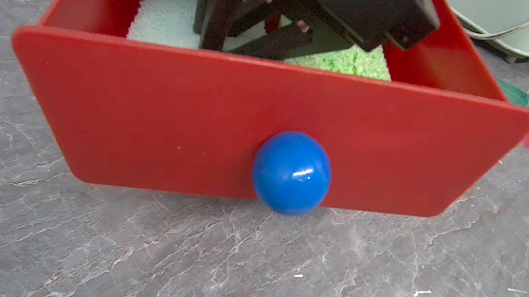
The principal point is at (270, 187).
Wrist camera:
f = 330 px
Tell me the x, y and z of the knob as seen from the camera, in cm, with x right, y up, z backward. [0.8, 0.7, -11.6]
